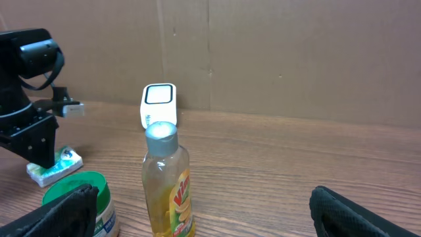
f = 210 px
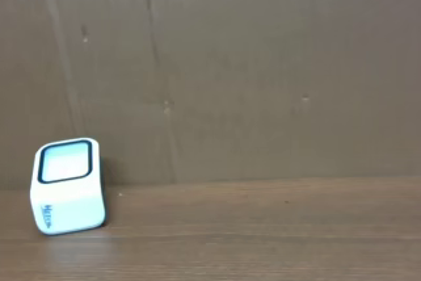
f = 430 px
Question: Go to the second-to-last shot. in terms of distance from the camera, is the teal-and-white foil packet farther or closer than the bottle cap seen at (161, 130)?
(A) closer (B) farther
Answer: B

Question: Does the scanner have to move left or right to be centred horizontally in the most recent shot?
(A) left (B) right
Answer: B

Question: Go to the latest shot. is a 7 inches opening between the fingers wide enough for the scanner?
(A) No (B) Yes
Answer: B

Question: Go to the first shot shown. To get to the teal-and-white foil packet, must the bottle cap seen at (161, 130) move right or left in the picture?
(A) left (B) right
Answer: A

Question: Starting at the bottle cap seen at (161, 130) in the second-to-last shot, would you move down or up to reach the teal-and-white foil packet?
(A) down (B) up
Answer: A

